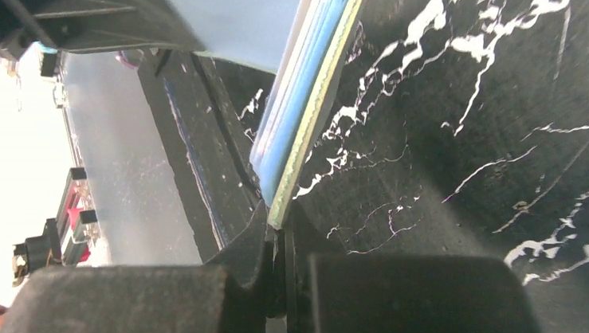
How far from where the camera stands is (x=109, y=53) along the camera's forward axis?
599 mm

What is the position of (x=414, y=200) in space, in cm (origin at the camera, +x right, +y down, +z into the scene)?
(7.3, 2.1, 21.2)

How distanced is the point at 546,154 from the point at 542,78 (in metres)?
0.04

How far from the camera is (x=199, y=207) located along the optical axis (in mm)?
398

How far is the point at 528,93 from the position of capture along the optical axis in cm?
16.6

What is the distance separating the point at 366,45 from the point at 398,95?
0.139 ft

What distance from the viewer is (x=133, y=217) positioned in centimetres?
56.3

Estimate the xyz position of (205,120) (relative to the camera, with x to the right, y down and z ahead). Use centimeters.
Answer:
(-10.0, -5.1, 38.4)

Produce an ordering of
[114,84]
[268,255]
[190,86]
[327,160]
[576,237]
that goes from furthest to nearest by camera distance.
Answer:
[114,84] → [190,86] → [327,160] → [576,237] → [268,255]

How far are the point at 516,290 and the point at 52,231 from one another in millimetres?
1113

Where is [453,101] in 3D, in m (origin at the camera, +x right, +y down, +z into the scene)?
(0.088, -0.036, 0.191)

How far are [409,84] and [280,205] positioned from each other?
0.14m

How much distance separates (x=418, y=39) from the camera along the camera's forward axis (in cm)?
20.3

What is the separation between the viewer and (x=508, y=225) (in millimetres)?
177

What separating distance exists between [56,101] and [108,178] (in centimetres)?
37.9

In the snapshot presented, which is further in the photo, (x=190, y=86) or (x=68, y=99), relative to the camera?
(x=68, y=99)

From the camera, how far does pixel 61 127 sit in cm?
89.2

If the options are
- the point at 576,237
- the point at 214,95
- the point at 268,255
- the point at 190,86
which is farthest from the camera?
the point at 190,86

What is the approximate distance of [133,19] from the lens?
168mm

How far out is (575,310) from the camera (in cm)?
16.0

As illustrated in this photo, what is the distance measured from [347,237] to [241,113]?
0.16m

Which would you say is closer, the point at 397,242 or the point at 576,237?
the point at 576,237
